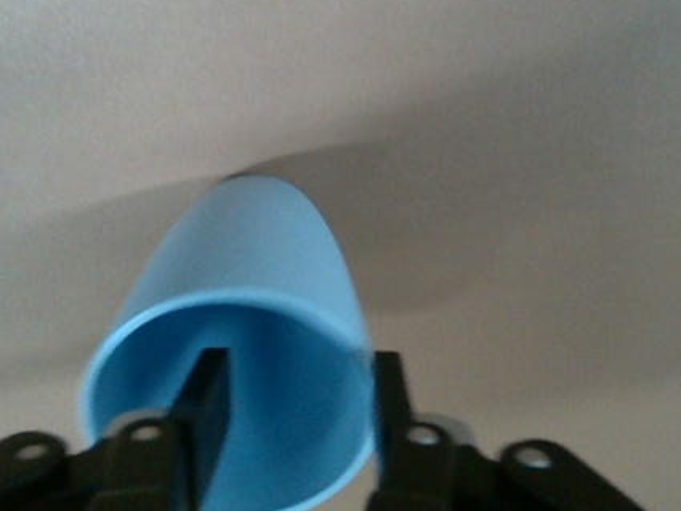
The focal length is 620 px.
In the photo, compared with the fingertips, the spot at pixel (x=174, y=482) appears lower.
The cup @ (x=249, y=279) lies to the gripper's left.
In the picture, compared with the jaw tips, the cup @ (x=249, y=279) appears higher.
